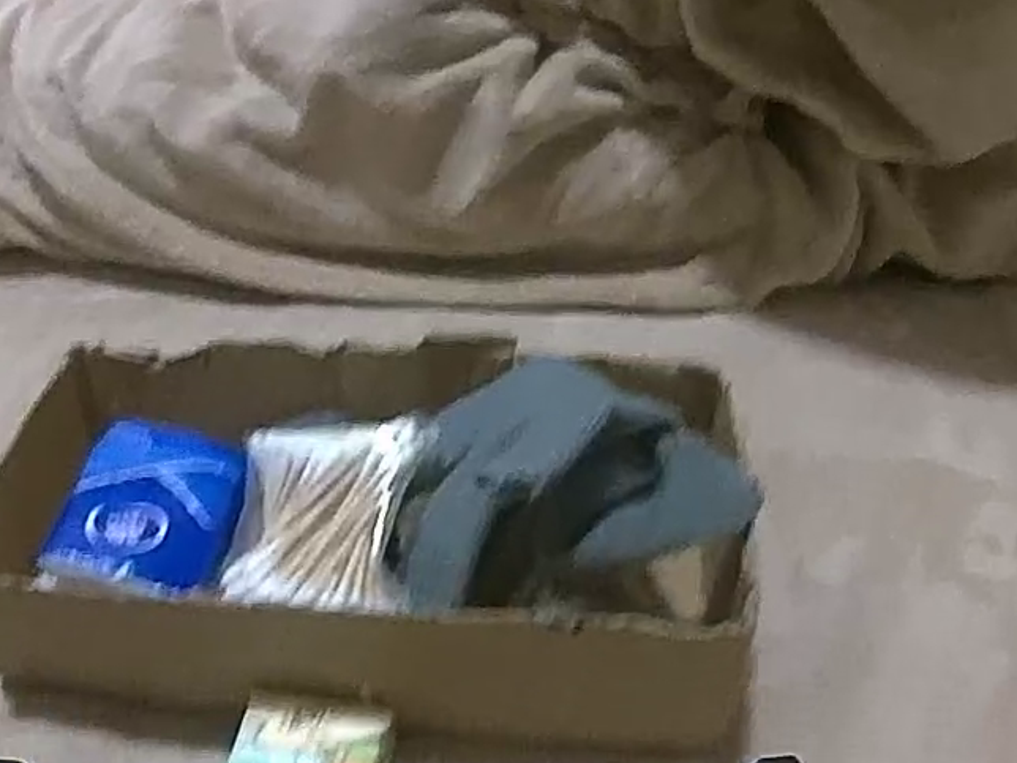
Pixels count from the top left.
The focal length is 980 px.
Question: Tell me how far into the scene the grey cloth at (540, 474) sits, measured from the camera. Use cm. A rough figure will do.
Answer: ~26 centimeters

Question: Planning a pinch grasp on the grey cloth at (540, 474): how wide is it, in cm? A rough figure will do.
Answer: ~9 centimeters

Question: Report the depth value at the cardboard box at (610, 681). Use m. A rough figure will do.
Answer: ~0.27 meters

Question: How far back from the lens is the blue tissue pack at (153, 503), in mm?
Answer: ~318 millimeters

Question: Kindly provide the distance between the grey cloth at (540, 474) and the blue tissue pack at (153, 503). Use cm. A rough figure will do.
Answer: ~13 centimeters

